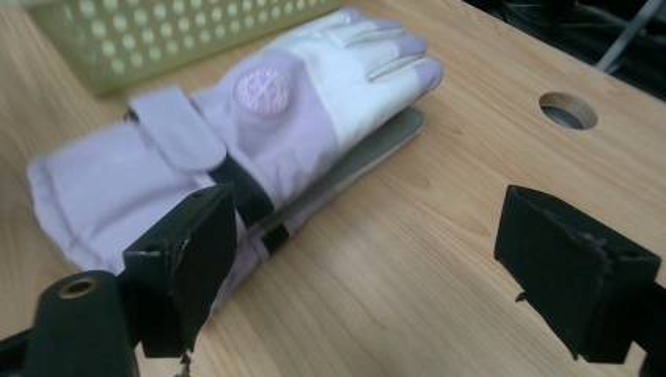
Operator: Compute the depth of the glove at pixel [259, 132] in camera coordinates. No need to be exact. Answer in a sentence.
Robot: From where the picture was taken, the glove at pixel [259, 132] is about 7in away.
Operator: Which is closer to where the photo was taken from, the round embossed badge at pixel [263, 88] or the basket at pixel [121, 40]? Answer in a sentence.
Robot: Comparing the round embossed badge at pixel [263, 88] and the basket at pixel [121, 40], the smaller distance from the camera belongs to the round embossed badge.
Operator: Edge to edge, how wide is the round embossed badge at pixel [263, 88]? No need to be exact. Answer in a sentence.
Robot: The round embossed badge at pixel [263, 88] is roughly 1in across.
